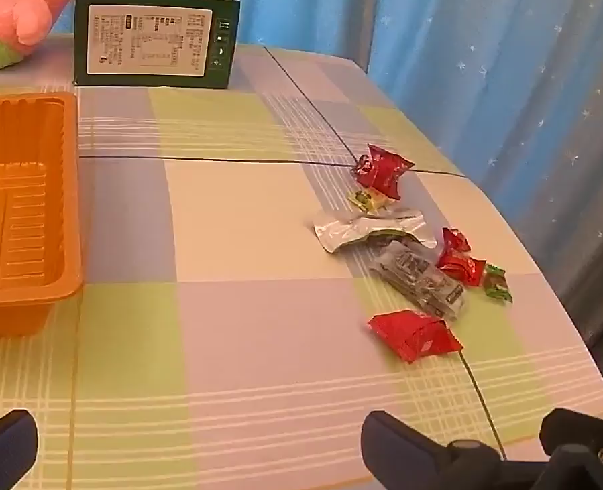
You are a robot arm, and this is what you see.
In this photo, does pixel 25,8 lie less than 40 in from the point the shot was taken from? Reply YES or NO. YES
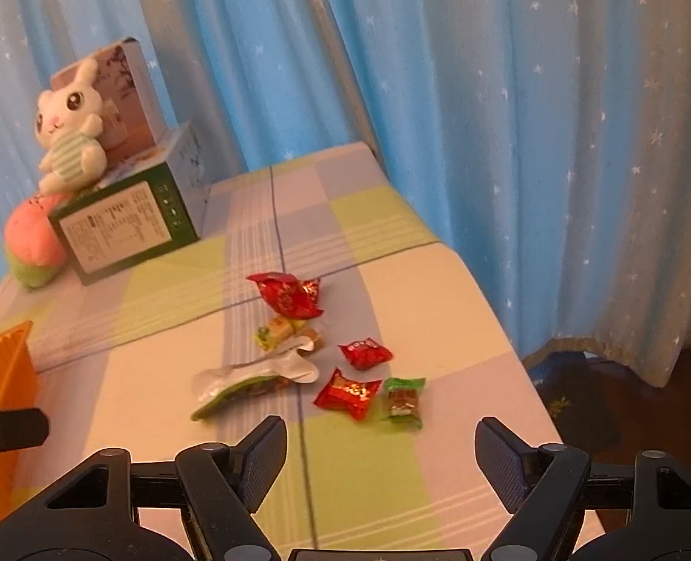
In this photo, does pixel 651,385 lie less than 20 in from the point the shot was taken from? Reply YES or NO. NO
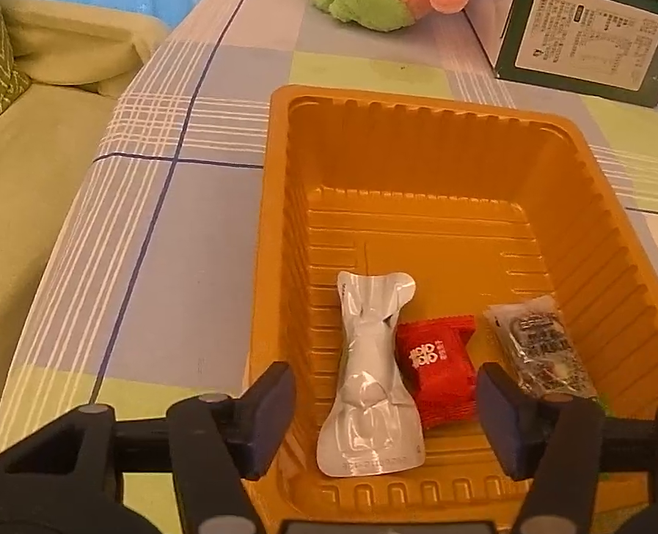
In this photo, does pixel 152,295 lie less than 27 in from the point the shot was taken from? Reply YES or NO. YES
